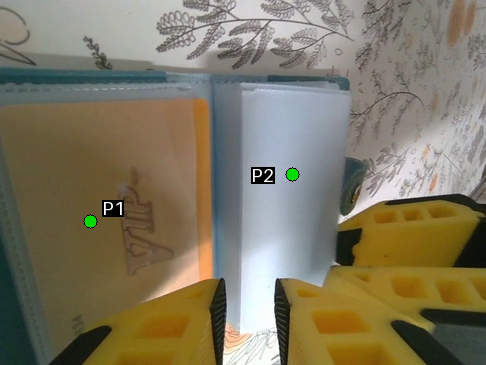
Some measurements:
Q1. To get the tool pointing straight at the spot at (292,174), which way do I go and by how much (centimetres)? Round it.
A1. Adjust 1 cm to the right and 3 cm up.

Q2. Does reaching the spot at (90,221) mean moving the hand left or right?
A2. The answer is left.

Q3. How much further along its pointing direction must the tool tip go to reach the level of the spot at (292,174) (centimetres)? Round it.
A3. About 3 cm along the axis.

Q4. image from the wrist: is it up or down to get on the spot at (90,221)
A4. Shift up, then it points at the spot at (90,221).

